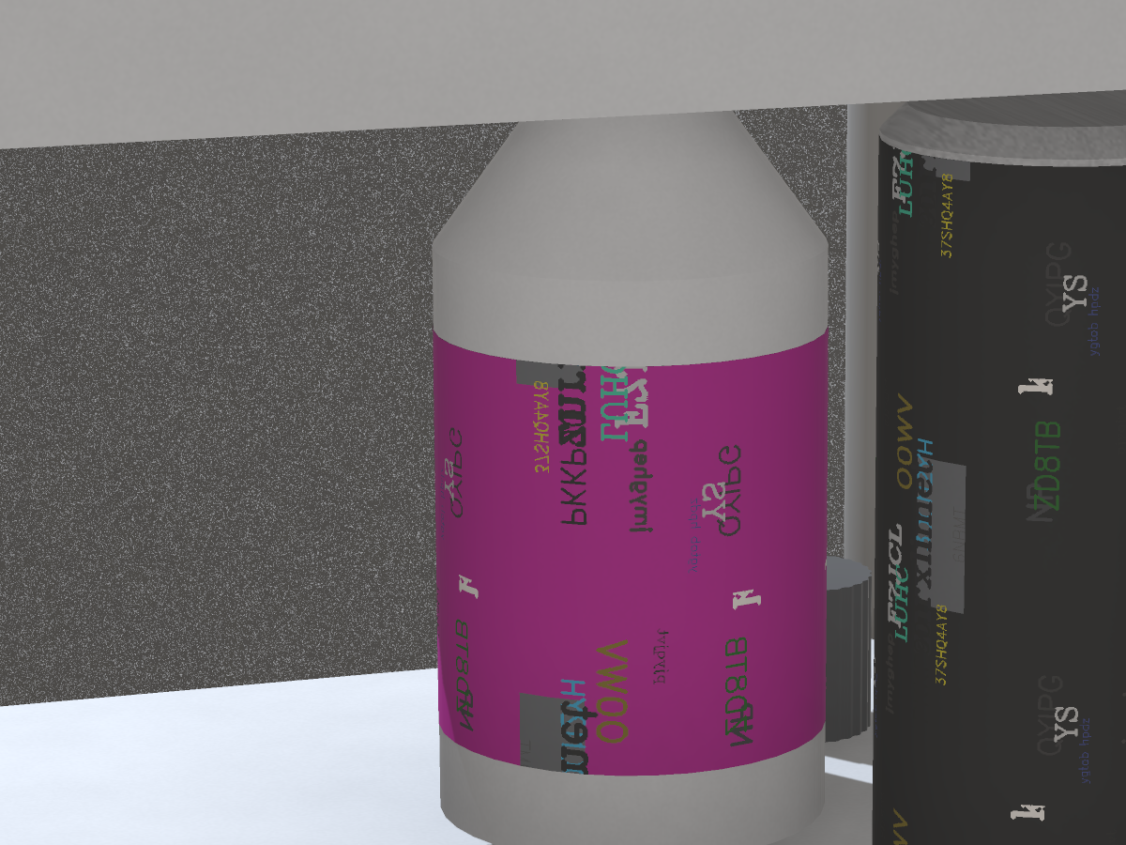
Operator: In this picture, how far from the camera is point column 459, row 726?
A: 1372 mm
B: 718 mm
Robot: B: 718 mm
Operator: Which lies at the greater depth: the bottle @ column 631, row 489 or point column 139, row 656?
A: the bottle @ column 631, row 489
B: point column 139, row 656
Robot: B: point column 139, row 656
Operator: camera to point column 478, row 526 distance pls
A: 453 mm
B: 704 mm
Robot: B: 704 mm
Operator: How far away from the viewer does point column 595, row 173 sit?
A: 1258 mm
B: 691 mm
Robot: B: 691 mm
